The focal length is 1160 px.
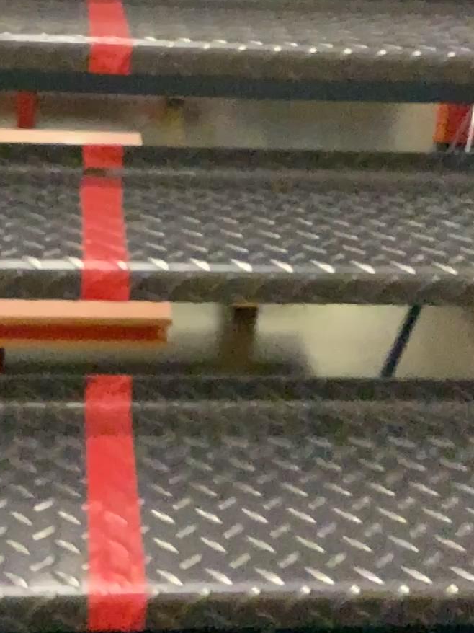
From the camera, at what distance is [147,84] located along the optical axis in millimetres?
1425

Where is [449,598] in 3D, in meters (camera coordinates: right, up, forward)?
(0.19, -0.25, 1.04)

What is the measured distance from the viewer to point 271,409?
1261mm

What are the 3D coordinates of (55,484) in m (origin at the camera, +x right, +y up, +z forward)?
(-0.18, -0.16, 1.13)

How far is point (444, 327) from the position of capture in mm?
1308

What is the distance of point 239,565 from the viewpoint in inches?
40.6

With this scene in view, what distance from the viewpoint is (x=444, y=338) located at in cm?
131

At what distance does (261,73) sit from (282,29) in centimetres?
9

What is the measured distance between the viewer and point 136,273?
3.91ft

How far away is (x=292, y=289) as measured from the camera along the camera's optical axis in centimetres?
121

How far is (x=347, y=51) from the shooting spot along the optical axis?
141 cm

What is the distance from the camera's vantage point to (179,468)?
1162 millimetres

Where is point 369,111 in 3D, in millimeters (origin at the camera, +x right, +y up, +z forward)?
(178, 277, 1564)
